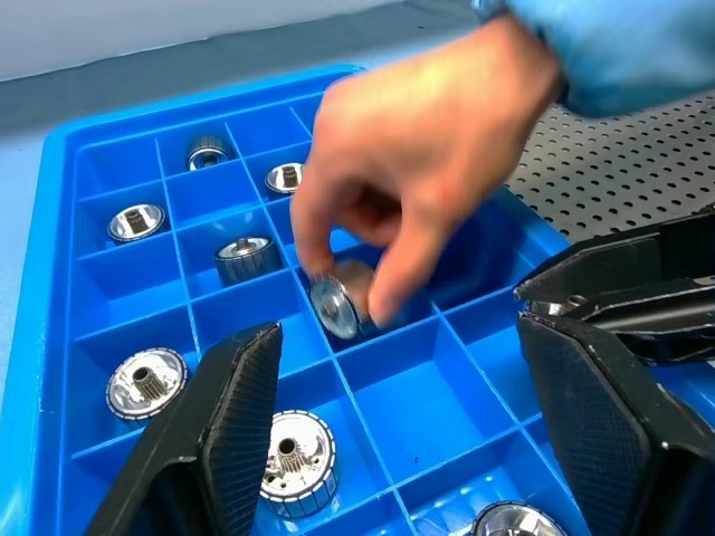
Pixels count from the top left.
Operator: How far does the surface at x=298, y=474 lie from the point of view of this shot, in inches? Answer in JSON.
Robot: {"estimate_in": 6.6}
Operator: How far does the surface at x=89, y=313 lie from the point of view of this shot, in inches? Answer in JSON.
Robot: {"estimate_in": 8.7}
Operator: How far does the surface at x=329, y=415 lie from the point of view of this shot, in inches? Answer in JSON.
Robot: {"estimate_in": 8.1}
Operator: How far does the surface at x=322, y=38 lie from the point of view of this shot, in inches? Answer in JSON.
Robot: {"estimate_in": 21.5}
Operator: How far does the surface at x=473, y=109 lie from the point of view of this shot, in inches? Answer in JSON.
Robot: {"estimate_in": 6.0}
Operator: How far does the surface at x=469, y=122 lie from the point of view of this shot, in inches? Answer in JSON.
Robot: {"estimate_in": 6.1}
